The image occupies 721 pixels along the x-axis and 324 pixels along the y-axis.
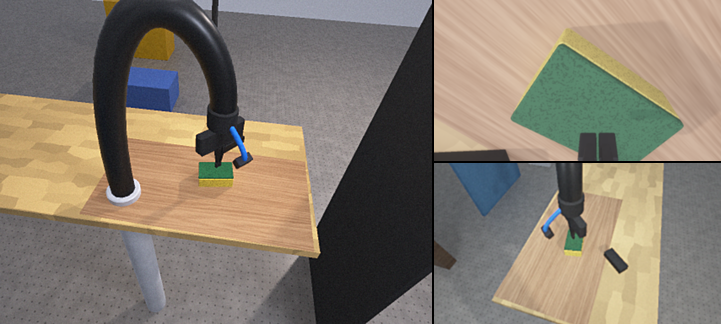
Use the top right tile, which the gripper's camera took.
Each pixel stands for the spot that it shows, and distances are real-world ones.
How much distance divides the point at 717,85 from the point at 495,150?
217 millimetres

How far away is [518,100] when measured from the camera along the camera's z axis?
0.541 ft

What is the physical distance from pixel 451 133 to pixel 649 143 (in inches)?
7.28

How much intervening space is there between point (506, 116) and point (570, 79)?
9.9 centimetres

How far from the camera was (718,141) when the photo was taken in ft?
0.59

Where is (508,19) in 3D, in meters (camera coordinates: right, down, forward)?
(-0.048, -0.043, 0.130)

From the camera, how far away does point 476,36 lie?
0.14 metres

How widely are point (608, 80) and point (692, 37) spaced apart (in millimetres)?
77

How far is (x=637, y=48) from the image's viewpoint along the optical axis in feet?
0.45

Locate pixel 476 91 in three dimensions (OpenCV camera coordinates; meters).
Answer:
(-0.086, 0.009, 0.162)

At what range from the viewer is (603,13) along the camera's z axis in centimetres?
12.5

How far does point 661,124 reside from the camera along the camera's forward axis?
0.389ft

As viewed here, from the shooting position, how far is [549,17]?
128 millimetres

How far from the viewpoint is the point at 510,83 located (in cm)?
15.7

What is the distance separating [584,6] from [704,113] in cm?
14.3

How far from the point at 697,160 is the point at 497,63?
22.1cm

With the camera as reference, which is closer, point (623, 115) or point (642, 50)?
point (623, 115)

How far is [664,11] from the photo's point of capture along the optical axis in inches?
4.79

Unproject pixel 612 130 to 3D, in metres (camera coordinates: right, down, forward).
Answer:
(0.023, 0.034, 0.123)
